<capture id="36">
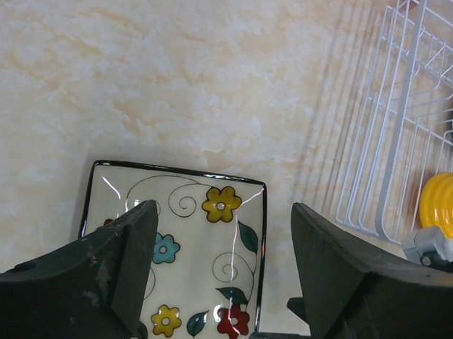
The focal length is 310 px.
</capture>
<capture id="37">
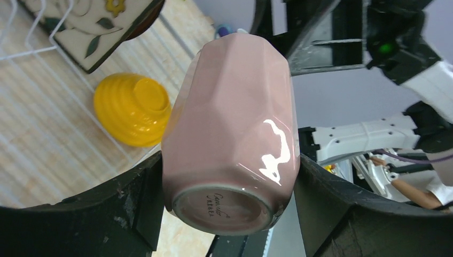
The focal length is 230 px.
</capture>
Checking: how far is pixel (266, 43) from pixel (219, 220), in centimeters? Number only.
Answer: 10.3
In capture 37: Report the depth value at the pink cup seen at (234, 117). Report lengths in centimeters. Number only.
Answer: 10.0
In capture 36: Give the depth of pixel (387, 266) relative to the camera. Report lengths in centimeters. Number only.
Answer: 7.6
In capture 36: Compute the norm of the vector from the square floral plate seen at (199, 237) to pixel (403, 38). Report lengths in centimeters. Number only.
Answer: 48.9
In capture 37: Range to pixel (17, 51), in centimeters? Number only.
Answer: 29.7
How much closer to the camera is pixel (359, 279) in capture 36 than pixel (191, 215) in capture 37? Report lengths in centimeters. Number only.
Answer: 3.8
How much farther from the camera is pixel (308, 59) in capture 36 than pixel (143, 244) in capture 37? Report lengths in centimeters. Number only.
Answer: 37.4
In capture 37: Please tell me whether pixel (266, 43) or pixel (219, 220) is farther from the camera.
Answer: pixel (266, 43)
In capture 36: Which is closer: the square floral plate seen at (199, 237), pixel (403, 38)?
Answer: square floral plate seen at (199, 237)
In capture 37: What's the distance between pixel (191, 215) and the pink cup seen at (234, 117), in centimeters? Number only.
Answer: 5.2
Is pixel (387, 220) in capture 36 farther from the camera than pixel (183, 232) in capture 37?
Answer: yes
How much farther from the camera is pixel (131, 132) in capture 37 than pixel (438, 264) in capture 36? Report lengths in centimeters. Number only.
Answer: 11.3
